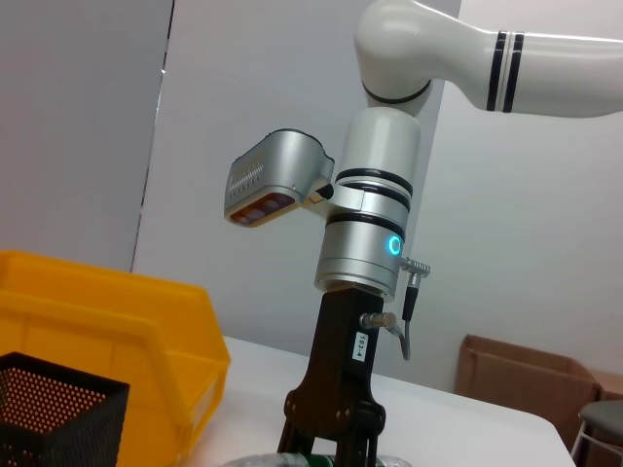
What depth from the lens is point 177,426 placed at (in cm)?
42.4

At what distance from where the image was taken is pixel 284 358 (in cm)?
77.6

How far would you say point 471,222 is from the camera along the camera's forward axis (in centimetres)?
225.2

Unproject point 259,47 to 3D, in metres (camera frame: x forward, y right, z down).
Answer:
(0.846, -0.065, -0.270)

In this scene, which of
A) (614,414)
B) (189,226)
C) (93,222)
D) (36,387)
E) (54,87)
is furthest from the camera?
(614,414)

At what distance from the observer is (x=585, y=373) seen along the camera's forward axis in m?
2.268

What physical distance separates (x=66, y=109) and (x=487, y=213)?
6.056 ft

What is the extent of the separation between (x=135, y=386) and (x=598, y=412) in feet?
6.854

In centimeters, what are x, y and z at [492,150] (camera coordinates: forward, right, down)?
(221.0, 69.3, -32.1)

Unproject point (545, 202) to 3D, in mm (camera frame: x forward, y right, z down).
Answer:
(2219, 893, -126)

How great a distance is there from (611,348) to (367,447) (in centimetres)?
221.3

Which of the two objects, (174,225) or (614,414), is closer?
(174,225)

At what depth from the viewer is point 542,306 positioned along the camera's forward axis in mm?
2282

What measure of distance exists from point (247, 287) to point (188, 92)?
0.966 ft

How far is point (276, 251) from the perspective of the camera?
0.869 metres

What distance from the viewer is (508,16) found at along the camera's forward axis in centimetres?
218.1

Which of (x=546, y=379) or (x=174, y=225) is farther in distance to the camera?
(x=546, y=379)

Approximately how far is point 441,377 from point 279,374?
71.30 inches

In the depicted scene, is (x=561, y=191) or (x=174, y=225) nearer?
(x=174, y=225)

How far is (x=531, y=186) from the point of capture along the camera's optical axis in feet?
7.268

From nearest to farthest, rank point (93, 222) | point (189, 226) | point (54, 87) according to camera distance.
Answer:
1. point (54, 87)
2. point (93, 222)
3. point (189, 226)

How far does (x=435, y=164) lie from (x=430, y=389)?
1.589 metres

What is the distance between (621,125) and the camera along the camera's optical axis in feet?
7.138
